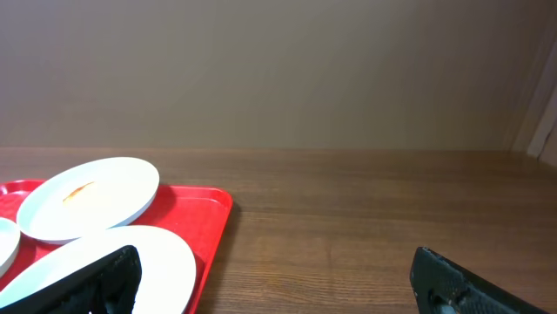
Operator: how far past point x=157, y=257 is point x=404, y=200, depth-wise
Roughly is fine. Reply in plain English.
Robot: Around 5 inches, I think.
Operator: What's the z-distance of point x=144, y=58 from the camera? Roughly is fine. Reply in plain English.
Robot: Depth: 21 inches.
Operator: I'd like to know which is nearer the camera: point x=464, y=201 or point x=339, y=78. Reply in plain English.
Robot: The closer one is point x=464, y=201.
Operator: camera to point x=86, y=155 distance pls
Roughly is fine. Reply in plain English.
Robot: Looks like 24 inches.
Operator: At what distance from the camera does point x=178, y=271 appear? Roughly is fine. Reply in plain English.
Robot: It's about 12 inches away.
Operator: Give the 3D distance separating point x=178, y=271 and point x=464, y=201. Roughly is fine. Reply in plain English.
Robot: 17 inches
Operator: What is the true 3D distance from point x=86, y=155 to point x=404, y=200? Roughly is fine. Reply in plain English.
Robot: 25 inches
